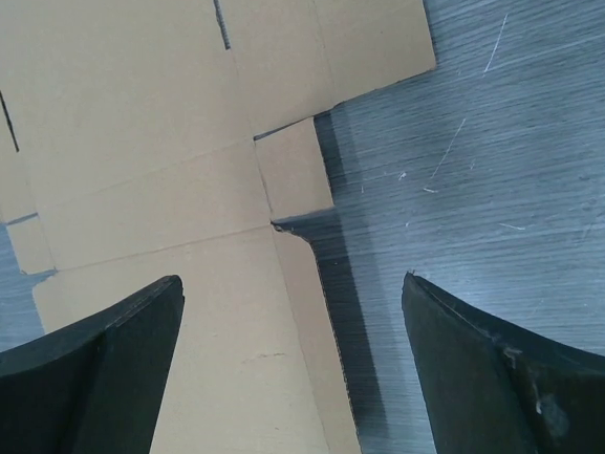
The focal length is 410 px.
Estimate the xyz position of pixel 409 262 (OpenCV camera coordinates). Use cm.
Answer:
(6.5, 2.2, 25.1)

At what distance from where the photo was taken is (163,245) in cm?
33.3

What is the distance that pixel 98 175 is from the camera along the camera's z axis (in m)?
0.35

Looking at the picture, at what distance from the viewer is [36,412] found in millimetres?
66

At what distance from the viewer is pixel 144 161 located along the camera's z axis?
1.065 ft

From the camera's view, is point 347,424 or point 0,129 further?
point 0,129

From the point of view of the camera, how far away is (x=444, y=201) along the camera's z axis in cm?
23.6

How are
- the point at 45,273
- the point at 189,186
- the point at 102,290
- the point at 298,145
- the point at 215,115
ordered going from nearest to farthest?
1. the point at 298,145
2. the point at 215,115
3. the point at 189,186
4. the point at 102,290
5. the point at 45,273

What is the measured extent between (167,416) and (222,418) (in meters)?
0.07

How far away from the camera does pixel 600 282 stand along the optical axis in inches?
8.33

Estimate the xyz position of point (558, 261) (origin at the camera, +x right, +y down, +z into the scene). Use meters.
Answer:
(0.135, 0.018, 0.218)

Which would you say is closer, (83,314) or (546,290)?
(546,290)

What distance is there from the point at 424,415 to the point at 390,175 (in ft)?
0.52

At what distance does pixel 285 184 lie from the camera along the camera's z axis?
0.905 ft

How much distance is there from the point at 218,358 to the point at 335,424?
0.10 metres

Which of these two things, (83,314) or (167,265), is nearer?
(167,265)

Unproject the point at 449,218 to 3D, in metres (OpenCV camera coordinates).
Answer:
(0.084, -0.005, 0.236)

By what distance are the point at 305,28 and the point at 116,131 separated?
0.18 m

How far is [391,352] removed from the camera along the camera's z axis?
268 mm

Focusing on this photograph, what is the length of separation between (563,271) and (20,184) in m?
0.46

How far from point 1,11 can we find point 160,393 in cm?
40.6

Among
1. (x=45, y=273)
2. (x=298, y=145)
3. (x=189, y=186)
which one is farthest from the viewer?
(x=45, y=273)

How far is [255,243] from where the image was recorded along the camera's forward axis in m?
0.29
